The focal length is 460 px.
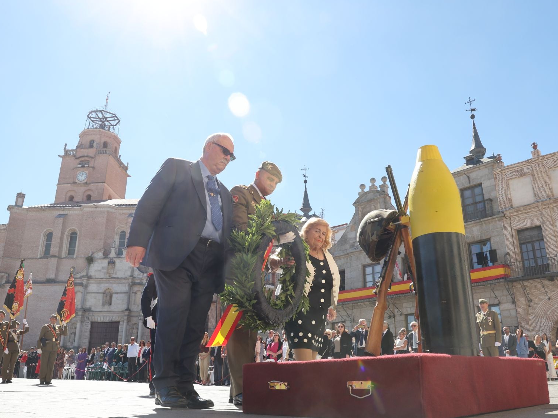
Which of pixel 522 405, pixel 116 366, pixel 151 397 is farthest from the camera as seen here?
pixel 116 366

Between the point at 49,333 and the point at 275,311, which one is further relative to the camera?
the point at 49,333

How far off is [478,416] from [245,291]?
6.29ft

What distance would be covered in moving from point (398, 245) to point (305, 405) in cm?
195

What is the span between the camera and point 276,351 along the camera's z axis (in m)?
15.0

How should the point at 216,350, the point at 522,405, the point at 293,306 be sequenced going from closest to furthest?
the point at 522,405 < the point at 293,306 < the point at 216,350

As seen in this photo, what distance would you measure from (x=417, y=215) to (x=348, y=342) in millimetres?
9574

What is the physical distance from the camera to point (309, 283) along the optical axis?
183 inches

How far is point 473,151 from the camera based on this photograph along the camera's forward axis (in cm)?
2745

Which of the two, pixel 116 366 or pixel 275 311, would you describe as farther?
pixel 116 366

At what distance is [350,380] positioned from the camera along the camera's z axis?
9.22 ft

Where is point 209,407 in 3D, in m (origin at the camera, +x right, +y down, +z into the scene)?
(-0.57, 1.63, 3.76)

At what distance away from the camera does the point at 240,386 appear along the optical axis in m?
4.36

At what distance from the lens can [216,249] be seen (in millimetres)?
4146

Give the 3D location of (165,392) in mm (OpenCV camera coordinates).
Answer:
(-908, 1468, 3671)

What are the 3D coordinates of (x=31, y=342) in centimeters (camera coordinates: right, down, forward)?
(-1979, 1073, 3707)

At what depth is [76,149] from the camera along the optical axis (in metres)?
50.5

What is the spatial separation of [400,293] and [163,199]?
880 inches

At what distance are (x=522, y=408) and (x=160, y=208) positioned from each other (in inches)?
129

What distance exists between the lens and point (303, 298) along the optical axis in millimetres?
4444

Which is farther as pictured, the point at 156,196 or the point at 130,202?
the point at 130,202

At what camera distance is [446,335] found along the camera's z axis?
3652 mm

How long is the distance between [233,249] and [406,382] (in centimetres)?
202
